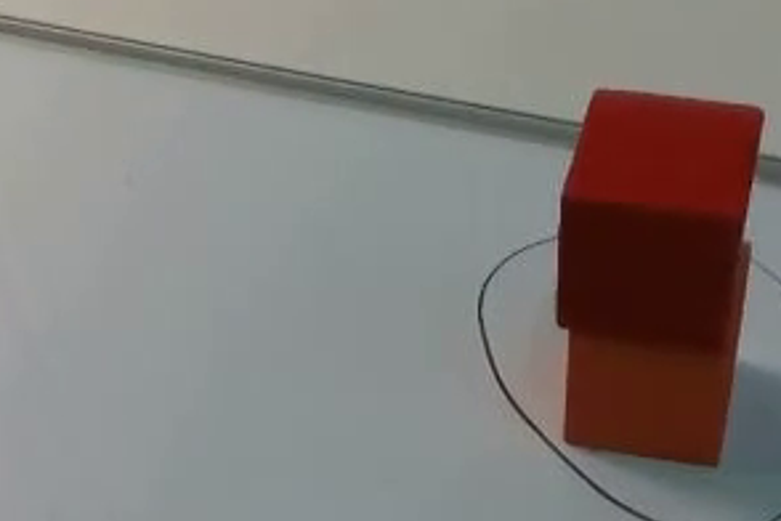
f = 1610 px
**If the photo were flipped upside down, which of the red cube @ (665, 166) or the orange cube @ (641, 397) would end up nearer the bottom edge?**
the red cube

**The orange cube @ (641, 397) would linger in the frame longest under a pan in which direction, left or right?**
right

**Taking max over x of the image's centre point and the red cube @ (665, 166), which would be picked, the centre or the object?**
the object

